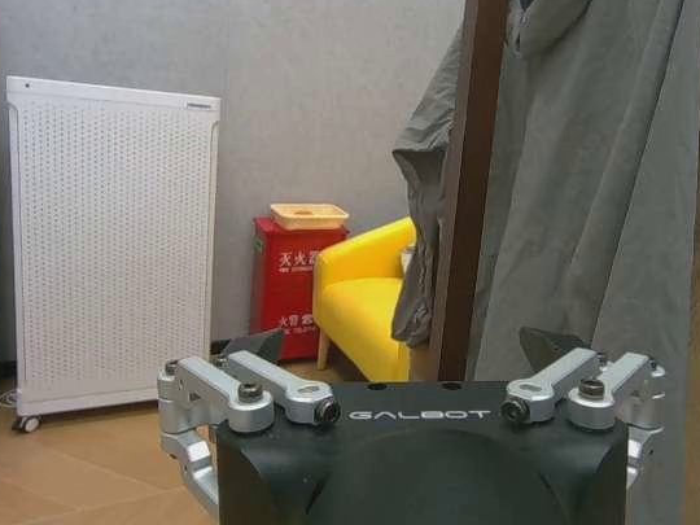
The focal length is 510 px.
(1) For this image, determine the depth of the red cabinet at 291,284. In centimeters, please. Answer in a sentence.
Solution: From the lens, the red cabinet at 291,284 is about 208.0 cm away.
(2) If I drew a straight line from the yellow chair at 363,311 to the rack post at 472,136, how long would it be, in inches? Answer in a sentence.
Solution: The yellow chair at 363,311 and the rack post at 472,136 sit about 45.8 in from each other.
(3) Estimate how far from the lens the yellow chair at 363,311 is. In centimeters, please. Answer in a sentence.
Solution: From the viewpoint of this photo, the yellow chair at 363,311 is 177.4 cm away.
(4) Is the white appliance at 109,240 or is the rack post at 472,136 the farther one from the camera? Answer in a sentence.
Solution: Between the rack post at 472,136 and the white appliance at 109,240, the one that lies farther from the camera is the white appliance.
